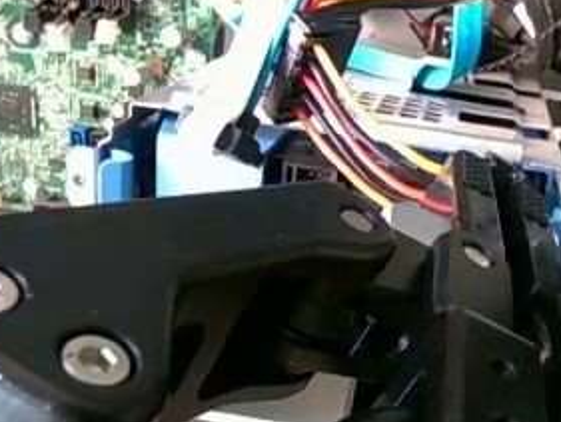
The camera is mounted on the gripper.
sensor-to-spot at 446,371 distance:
8.8 centimetres.
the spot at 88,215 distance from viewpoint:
9.5 centimetres.
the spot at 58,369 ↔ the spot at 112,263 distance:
1.8 centimetres.
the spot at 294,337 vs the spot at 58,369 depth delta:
4.0 centimetres.
